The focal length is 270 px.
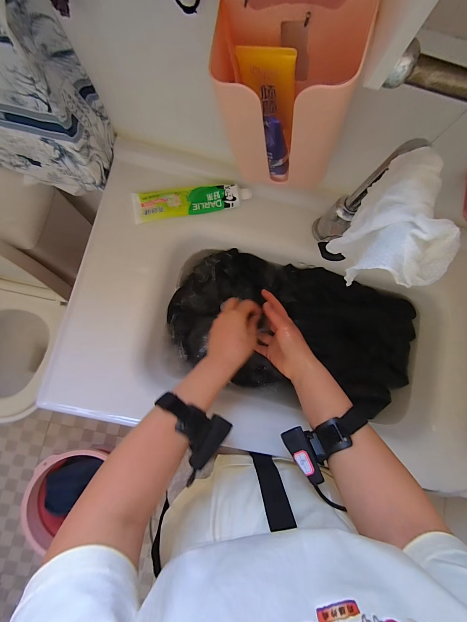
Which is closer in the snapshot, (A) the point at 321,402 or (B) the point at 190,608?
(B) the point at 190,608

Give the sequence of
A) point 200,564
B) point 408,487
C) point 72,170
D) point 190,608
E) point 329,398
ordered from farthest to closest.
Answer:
1. point 72,170
2. point 329,398
3. point 408,487
4. point 200,564
5. point 190,608

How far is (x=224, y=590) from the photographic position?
0.689ft

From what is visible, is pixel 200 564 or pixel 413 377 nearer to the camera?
pixel 200 564

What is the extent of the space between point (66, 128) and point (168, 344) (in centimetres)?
35.6

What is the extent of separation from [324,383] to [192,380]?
0.606 feet

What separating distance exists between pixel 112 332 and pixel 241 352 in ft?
0.767

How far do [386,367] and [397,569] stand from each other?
1.148ft

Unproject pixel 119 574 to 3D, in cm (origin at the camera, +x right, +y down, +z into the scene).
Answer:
(-9.1, 20.9, 21.2)

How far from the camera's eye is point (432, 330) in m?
0.517

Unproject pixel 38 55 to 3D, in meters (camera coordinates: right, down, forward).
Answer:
(-0.235, -0.308, 0.321)

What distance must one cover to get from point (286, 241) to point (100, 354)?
40.1cm

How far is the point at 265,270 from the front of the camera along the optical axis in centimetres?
54.3

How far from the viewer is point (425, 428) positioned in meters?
0.492

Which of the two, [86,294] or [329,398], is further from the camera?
[86,294]

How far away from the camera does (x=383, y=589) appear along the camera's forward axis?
216mm

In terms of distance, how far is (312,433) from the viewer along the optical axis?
36.4cm

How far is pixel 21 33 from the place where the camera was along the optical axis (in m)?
0.302

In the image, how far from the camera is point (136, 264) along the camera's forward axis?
18.44 inches

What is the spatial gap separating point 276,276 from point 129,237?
0.934 feet

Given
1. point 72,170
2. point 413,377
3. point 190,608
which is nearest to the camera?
point 190,608

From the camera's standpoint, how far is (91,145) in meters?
0.408

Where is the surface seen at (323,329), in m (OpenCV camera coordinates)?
(0.171, 0.035, 0.508)
